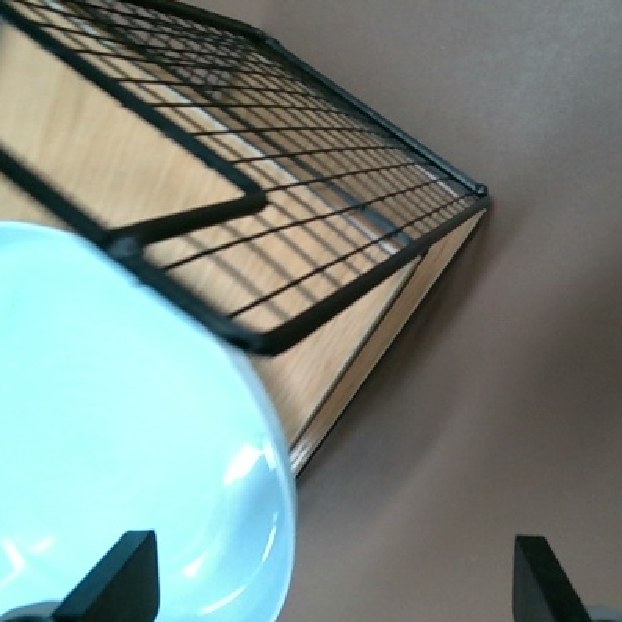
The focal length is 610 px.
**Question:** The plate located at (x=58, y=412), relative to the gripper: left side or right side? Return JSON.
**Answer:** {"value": "left"}

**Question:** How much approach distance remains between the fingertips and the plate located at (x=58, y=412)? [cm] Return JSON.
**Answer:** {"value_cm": 7.9}

